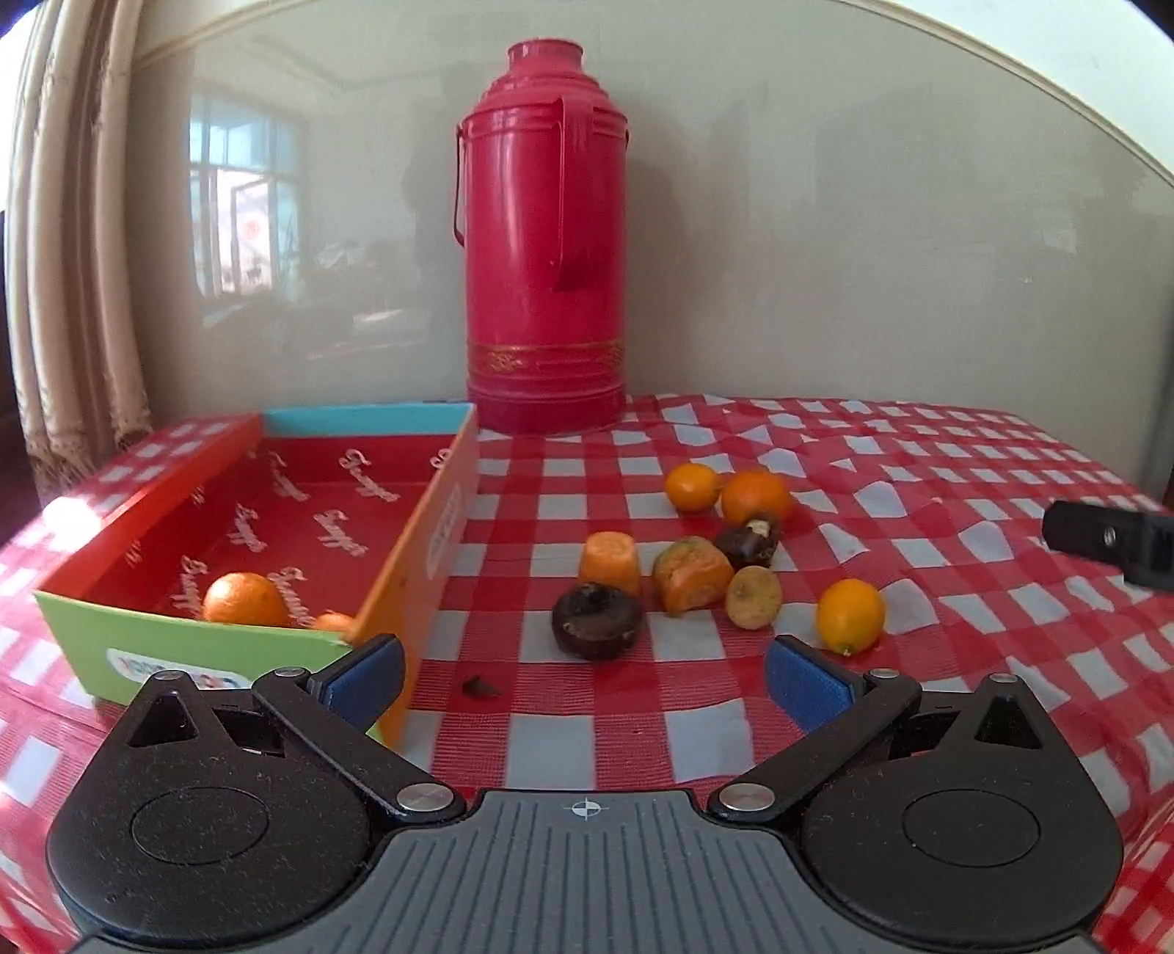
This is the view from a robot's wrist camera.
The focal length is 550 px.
If the photo were rotated 180 degrees, would the red thermos be to the right or left of the little yellow-orange fruit located at (849,616)?
right
If the picture were gradually cropped from its left side, which of the dark brown fruit located at (597,621) or the little yellow-orange fruit located at (849,616) would survive longer?
the little yellow-orange fruit
In top-left-origin pixel coordinates, would checking whether the y of the red thermos is below the y of the dark brown fruit located at (597,621) numerically return true?
yes
Using screen coordinates where y increases downward, is the dy needed to move a cursor from the small tan fruit located at (753,595) to the red thermos positive or negative?
negative
Under the rule 'ignore the little yellow-orange fruit located at (849,616) unless it is the farther of it and the smaller orange located at (692,488) from the lens', is the little yellow-orange fruit located at (849,616) ignored?
yes
Of the red thermos and the small tan fruit located at (753,595), how many sit further right in the photo than the small tan fruit located at (753,595): none or one?
none
